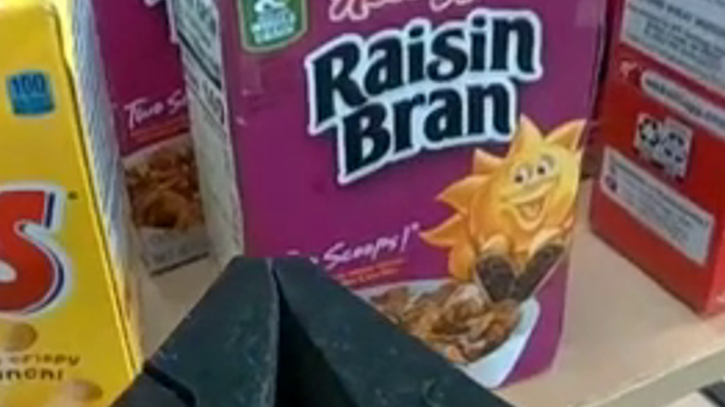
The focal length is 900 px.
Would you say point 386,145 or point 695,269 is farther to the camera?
point 695,269

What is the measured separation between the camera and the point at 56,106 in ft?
0.441

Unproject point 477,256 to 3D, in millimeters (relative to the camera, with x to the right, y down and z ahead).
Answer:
(23, 11, 198)

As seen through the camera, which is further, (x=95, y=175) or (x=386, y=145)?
(x=386, y=145)

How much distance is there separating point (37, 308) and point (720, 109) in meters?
0.151

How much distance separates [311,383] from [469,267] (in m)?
0.119

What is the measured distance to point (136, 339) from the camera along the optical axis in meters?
0.181

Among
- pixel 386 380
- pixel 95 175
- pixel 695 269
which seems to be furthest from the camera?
pixel 695 269

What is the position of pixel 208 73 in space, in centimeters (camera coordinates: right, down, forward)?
(-2.8, -2.4, 16.3)

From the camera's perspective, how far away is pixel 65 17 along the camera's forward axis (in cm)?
13.0

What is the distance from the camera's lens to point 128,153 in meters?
0.235

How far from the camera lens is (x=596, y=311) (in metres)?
0.247

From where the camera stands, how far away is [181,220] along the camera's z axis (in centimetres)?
25.5

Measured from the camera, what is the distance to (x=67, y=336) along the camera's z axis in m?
0.160

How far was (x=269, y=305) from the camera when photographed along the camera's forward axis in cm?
8.9

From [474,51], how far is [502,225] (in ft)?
0.138

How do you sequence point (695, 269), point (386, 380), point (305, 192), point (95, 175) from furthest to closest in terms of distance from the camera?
1. point (695, 269)
2. point (305, 192)
3. point (95, 175)
4. point (386, 380)

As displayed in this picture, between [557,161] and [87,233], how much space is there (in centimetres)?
9.6

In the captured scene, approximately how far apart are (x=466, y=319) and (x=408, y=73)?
65mm

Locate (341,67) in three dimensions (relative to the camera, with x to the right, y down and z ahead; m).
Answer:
(-0.004, -0.024, 0.162)

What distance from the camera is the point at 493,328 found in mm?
214

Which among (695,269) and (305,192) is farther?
(695,269)
